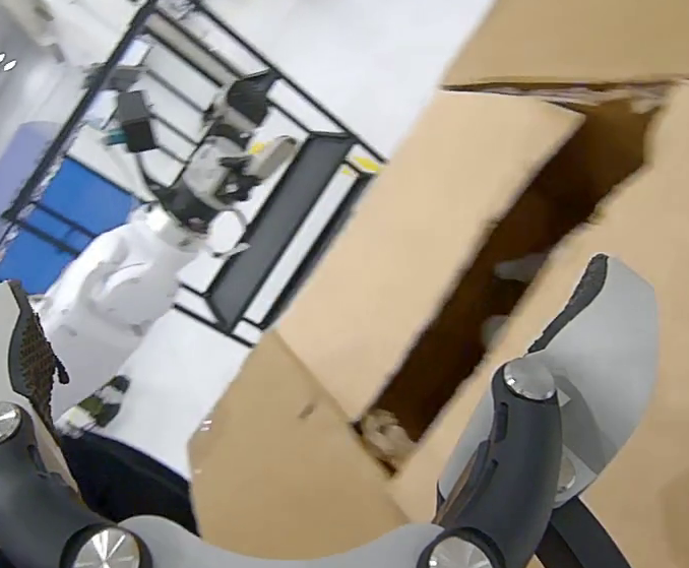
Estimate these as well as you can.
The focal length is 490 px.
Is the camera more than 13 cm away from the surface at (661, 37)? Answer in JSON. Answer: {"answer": true}
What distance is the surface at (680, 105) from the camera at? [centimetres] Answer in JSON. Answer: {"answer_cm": 22}
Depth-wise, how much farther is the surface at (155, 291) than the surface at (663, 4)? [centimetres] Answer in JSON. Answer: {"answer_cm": 27}
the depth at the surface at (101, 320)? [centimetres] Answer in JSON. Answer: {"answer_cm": 50}
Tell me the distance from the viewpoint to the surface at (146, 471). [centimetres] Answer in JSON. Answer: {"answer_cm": 89}
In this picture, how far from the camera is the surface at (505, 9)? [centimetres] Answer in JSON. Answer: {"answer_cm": 34}
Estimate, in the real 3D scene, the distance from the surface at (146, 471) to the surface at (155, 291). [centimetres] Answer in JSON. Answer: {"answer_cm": 53}
